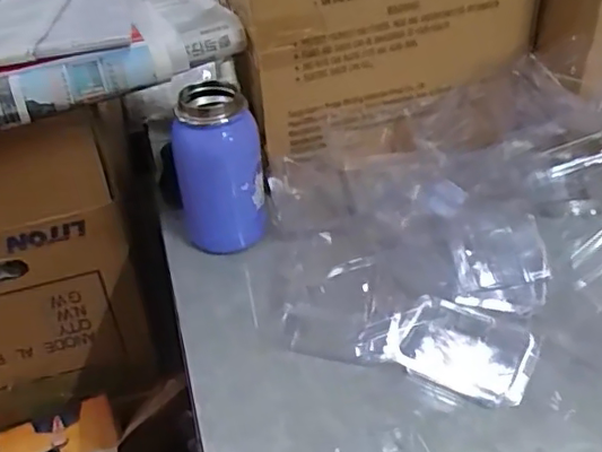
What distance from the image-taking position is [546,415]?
0.43m

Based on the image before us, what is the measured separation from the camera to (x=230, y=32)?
1.827 ft

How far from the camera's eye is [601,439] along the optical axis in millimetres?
415

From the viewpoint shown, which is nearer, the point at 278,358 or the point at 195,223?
the point at 278,358

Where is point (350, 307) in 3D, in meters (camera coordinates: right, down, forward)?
(0.039, 0.064, 0.501)

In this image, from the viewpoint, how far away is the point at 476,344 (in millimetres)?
471

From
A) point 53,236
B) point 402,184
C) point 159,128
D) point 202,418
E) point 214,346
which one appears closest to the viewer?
point 202,418

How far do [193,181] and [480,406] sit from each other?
0.29m

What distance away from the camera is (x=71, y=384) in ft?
2.67

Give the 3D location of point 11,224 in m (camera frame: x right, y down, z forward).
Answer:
(-0.301, -0.002, 0.643)

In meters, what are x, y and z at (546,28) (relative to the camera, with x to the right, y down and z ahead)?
(0.227, -0.183, 0.601)

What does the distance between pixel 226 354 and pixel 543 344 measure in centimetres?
23.5

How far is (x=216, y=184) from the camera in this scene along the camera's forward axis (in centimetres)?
54.1

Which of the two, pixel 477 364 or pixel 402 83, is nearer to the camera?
pixel 477 364

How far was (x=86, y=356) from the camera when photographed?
0.80 m

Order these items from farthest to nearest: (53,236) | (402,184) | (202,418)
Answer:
(53,236) → (402,184) → (202,418)

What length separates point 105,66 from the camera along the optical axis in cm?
52.2

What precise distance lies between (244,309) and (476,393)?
0.622 feet

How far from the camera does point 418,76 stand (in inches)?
24.39

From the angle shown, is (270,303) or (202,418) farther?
(270,303)

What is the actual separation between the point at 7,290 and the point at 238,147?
0.36 meters

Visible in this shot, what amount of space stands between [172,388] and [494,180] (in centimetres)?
44.7

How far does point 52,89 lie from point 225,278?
0.21 metres
